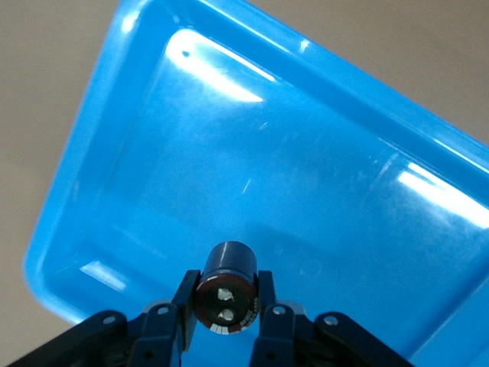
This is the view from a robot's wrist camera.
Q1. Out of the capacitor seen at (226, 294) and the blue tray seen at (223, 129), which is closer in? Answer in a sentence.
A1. Measured from the camera, the closer of the capacitor seen at (226, 294) and the blue tray seen at (223, 129) is the capacitor.

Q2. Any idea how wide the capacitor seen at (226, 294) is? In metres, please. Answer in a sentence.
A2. The real width of the capacitor seen at (226, 294) is roughly 0.028 m.

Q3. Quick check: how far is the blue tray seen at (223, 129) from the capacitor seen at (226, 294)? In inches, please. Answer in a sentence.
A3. Going straight from the blue tray seen at (223, 129) to the capacitor seen at (226, 294) covers 4.7 in.

